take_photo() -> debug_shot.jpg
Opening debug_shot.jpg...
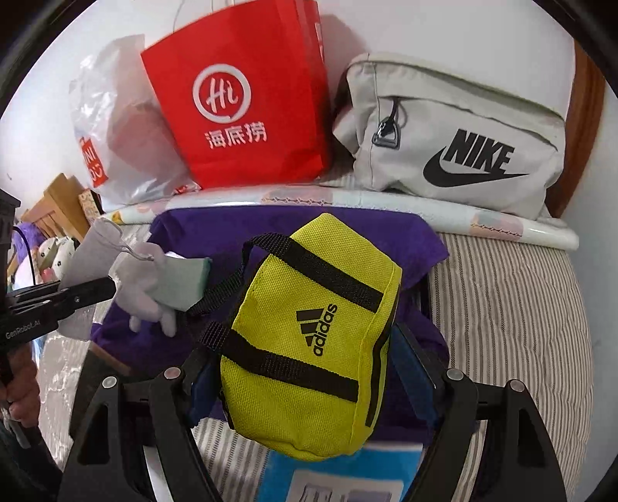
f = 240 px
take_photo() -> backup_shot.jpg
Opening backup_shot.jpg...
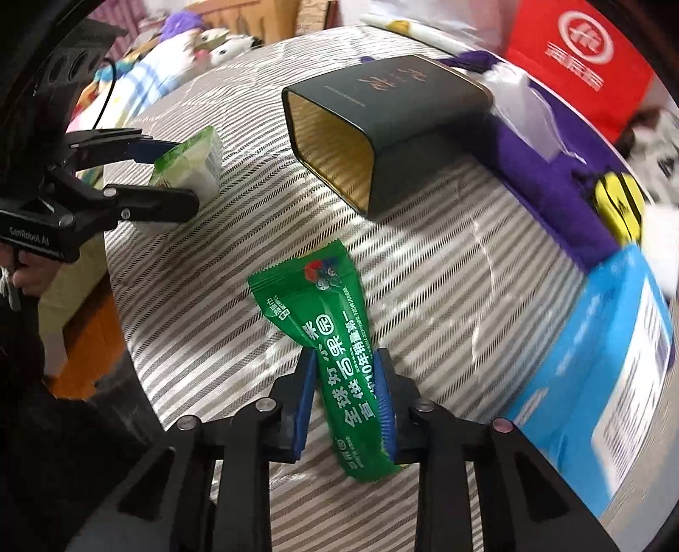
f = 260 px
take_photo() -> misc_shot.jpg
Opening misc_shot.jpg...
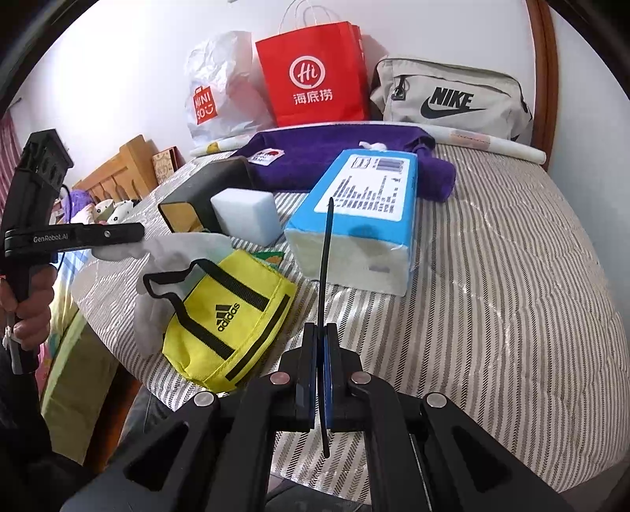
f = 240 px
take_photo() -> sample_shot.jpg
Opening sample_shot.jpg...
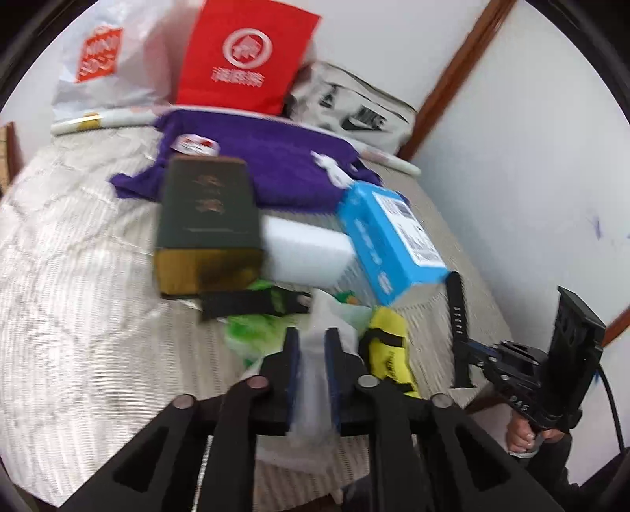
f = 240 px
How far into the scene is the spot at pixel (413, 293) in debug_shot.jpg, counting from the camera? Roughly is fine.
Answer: Looks like 196mm.
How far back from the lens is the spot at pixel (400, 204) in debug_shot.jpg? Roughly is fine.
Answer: The camera is 242mm from the spot at pixel (400, 204) in debug_shot.jpg.
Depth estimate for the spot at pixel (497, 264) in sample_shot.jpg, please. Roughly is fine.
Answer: 530mm from the camera.
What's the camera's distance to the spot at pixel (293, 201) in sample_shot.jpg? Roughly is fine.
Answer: Looks like 282mm.
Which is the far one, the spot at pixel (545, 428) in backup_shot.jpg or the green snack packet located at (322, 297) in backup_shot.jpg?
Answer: Probably the green snack packet located at (322, 297) in backup_shot.jpg.
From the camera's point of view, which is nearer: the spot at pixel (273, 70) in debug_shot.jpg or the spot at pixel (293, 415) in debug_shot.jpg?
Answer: The spot at pixel (293, 415) in debug_shot.jpg is closer to the camera.
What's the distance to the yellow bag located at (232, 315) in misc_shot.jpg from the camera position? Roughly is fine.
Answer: About 163mm.
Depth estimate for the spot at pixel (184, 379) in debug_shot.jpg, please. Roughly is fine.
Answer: 67mm.
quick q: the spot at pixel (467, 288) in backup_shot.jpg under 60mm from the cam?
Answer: No
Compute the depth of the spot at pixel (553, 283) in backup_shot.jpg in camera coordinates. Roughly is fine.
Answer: Roughly 141mm from the viewpoint.
